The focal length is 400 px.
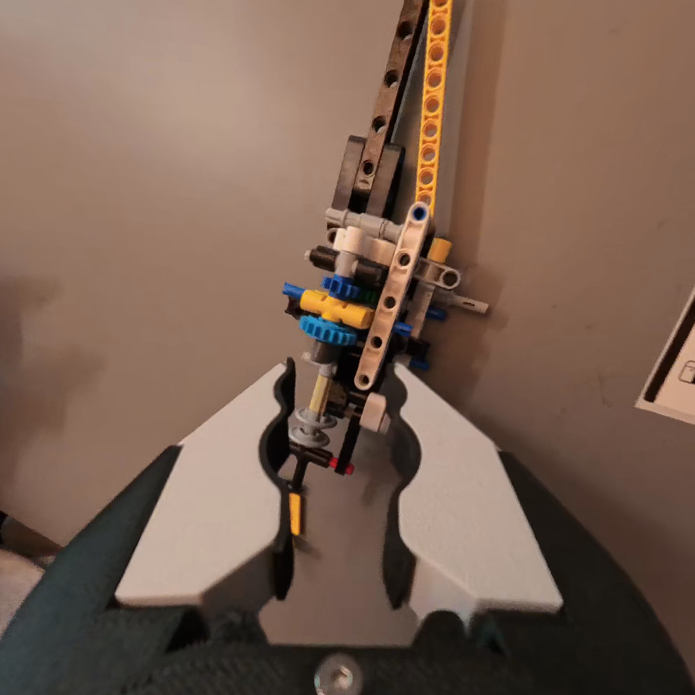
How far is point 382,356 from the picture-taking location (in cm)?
15.6

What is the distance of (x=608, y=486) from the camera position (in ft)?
0.57

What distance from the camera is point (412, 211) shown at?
0.499ft

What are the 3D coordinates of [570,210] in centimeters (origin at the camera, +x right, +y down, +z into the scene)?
(9.0, -5.3, 17.3)

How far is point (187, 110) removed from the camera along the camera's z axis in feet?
0.72

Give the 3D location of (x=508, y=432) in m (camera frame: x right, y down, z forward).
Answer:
(0.075, 0.041, 0.185)

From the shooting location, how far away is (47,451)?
272mm

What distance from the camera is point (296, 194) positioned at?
0.21m

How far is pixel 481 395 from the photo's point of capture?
0.19m

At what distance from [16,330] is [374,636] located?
0.30m

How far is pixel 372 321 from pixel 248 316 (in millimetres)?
88

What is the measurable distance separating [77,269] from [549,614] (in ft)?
0.94

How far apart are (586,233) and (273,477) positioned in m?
0.16

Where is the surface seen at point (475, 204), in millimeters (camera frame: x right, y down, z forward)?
(55, -59, 183)

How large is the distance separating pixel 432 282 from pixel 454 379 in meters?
0.05

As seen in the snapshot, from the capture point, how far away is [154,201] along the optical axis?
0.757 ft

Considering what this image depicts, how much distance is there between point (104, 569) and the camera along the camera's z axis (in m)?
0.06
